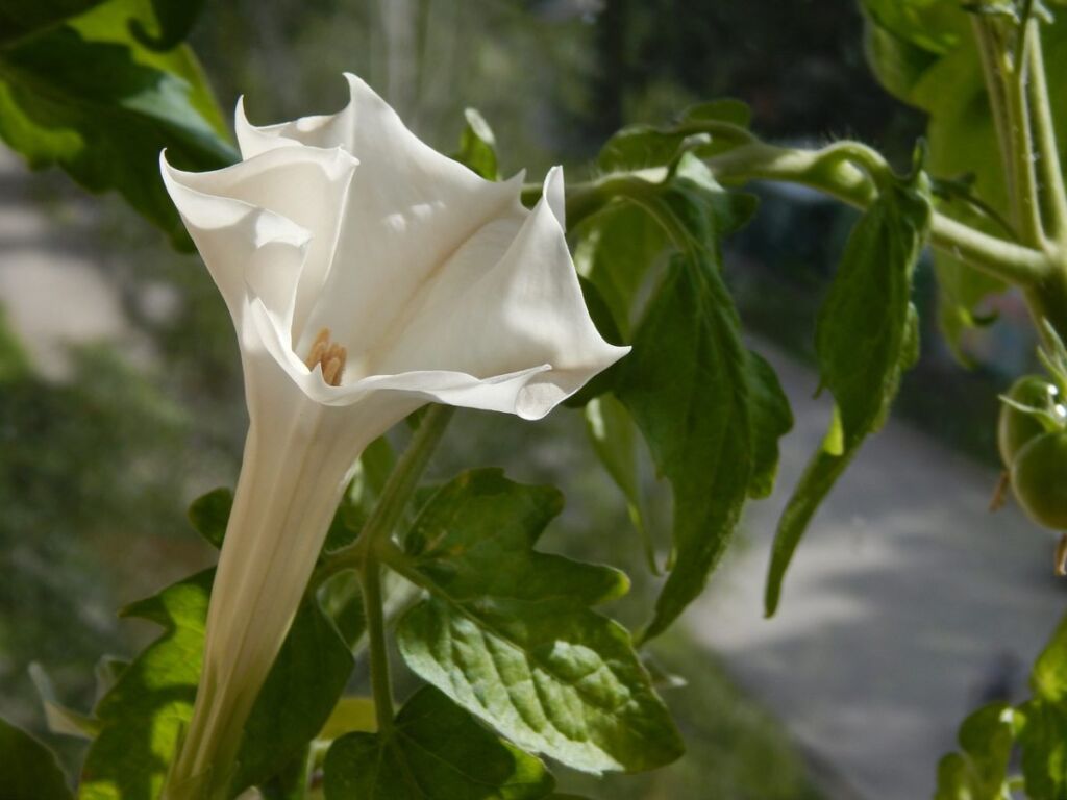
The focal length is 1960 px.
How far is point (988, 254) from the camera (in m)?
0.41
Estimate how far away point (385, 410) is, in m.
0.33
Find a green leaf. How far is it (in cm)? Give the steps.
Pixel: (697, 386)
Endpoints: (693, 160), (697, 595)
Size in pixels = sqrt((697 - 693)^2 + (595 - 160)^2) = 435 px
Physical size ≈ 8.4 cm
Distance from the camera = focal length * physical size / size in pixels = 1960 * 8.4 / 435 = 37.8 cm
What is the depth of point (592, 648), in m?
0.36
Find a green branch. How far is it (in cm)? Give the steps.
Pixel: (862, 193)
Endpoints: (738, 148), (1048, 270)
Size in pixels = sqrt((1048 - 738)^2 + (270 - 148)^2) = 333 px
Physical size ≈ 6.9 cm
Distance from the camera = focal length * physical size / size in pixels = 1960 * 6.9 / 333 = 40.6 cm
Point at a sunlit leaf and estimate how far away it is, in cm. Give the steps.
Pixel: (858, 353)
Endpoints: (771, 613), (909, 186)
Size in pixels = sqrt((909 - 771)^2 + (613 - 186)^2) = 449 px
Physical size ≈ 8.7 cm
Distance from the camera = focal length * physical size / size in pixels = 1960 * 8.7 / 449 = 38.0 cm
